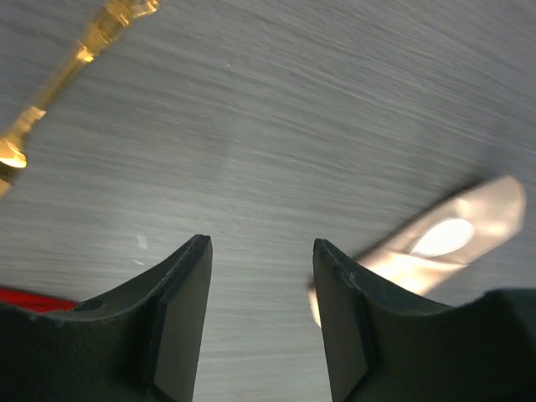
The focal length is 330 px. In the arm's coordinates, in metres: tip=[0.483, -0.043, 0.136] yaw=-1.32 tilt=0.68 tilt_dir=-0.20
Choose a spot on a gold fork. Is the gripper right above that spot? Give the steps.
Gold fork: at (118, 14)
Where the gripper would land: (210, 186)
Error right in the picture ≈ -0.054 m
Error up in the picture ≈ 0.115 m
Picture right, in the arm's axes = (cos(yaw), sin(yaw)) = (cos(-1.32), sin(-1.32)) = (0.248, -0.969)
Picture up, in the arm's axes = (-sin(yaw), cos(yaw)) = (0.969, 0.248)
Move = error right * picture right + error up * picture up = -0.054 * (0.248, -0.969) + 0.115 * (0.969, 0.248) = (0.098, 0.081) m
Target = tip + move = (0.483, -0.043) + (0.098, 0.081) = (0.581, 0.038) m
Length of the move = sqrt(0.098^2 + 0.081^2) = 0.127 m
Lined up (within 0.02 m)? 0.127 >= 0.02, so no
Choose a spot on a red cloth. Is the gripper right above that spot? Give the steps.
Red cloth: at (39, 303)
Where the gripper would land: (210, 186)
Error right in the picture ≈ -0.127 m
Error up in the picture ≈ -0.075 m
Picture right, in the arm's axes = (cos(yaw), sin(yaw)) = (cos(-1.32), sin(-1.32)) = (0.248, -0.969)
Picture up, in the arm's axes = (-sin(yaw), cos(yaw)) = (0.969, 0.248)
Move = error right * picture right + error up * picture up = -0.127 * (0.248, -0.969) + (-0.075) * (0.969, 0.248) = (-0.104, 0.104) m
Target = tip + move = (0.483, -0.043) + (-0.104, 0.104) = (0.379, 0.061) m
Length of the move = sqrt((-0.104)^2 + 0.104^2) = 0.147 m
Lined up (within 0.02 m)? 0.147 >= 0.02, so no
